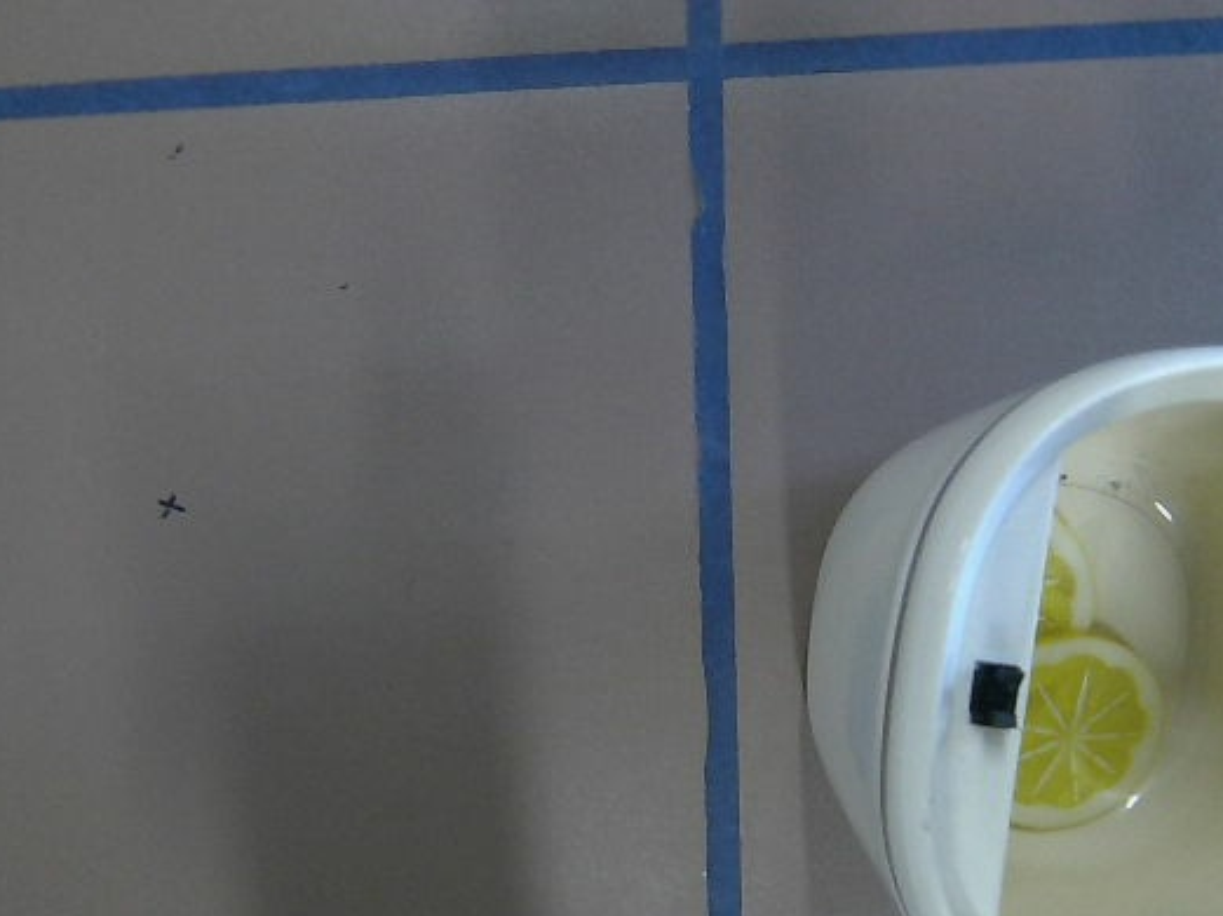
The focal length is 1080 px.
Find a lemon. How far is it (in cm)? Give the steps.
Position in the image: (1090, 741)
Edges: (1077, 823), (1104, 637)
Apparent span = √((1104 − 1077)² + (823 − 637)²) = 188 px
Physical span ≈ 5.7 cm
Distance from the camera = focal length × physical span ÷ apparent span = 1080 × 5.7 ÷ 188 = 32.7 cm
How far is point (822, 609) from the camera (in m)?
0.292
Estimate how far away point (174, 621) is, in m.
0.337
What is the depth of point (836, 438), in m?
0.326
